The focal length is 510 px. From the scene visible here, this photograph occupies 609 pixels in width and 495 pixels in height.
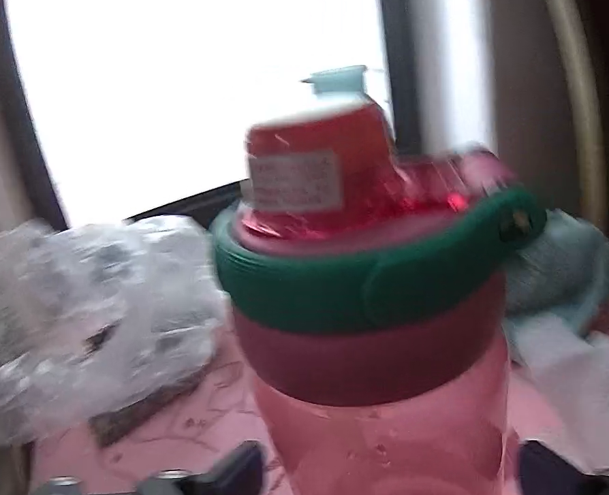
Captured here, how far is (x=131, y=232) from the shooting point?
35.3cm

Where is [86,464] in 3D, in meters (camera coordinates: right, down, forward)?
(-0.149, 0.133, 0.287)

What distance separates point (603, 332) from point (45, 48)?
681 mm

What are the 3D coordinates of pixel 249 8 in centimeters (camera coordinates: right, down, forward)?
(-8.1, -30.9, 60.1)

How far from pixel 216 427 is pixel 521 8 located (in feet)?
1.668

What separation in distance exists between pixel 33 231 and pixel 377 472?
351mm

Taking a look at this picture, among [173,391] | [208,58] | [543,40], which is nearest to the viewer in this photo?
[173,391]

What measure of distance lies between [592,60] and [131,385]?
499mm

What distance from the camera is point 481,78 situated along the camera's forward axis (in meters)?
0.528

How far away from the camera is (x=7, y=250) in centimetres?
33.7

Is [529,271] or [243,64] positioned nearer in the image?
[529,271]

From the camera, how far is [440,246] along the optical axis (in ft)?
0.266

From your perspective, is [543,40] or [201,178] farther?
[201,178]

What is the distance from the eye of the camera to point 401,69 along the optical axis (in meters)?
0.633

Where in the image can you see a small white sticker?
(294, 181)

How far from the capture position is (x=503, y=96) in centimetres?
52.5

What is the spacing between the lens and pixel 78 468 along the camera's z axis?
0.936 ft

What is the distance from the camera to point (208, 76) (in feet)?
2.043
